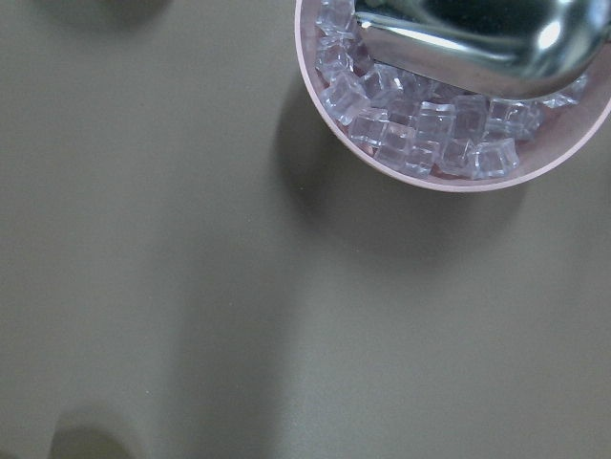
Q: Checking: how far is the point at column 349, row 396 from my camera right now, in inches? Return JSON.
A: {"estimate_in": 13.2}
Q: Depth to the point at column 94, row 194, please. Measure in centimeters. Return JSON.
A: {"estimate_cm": 34.9}
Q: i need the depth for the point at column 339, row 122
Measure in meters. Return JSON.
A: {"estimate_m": 0.280}
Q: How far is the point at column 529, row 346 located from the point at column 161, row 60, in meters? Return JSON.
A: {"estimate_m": 0.361}
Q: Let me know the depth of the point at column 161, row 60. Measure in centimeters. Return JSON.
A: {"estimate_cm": 35.2}
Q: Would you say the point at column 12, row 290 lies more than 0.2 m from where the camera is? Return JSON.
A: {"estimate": true}
